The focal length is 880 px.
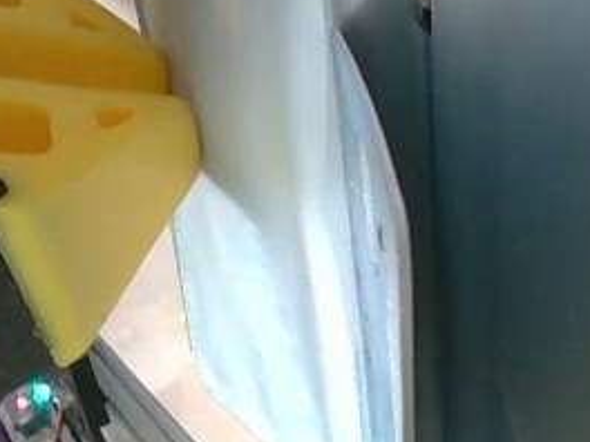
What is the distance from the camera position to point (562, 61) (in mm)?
78

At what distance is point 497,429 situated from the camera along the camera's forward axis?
108mm

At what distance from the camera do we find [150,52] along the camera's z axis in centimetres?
14.8

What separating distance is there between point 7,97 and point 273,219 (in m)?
0.040

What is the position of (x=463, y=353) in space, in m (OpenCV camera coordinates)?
(0.021, 0.017, 0.108)

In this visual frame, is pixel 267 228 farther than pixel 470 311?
Yes

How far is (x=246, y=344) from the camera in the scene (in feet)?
0.525

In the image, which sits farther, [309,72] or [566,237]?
[309,72]

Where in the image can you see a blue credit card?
[405, 423]

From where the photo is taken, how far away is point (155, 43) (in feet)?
0.493

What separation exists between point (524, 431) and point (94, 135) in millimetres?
71

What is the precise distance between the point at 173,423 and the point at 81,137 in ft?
0.581

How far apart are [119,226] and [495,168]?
0.063 m

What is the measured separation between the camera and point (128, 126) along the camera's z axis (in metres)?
0.130

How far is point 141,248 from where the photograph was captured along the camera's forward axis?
0.460 ft

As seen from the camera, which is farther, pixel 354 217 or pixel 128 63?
pixel 128 63

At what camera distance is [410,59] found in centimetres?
9.7

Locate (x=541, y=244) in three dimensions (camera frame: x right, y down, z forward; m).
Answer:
(0.025, 0.002, 0.088)
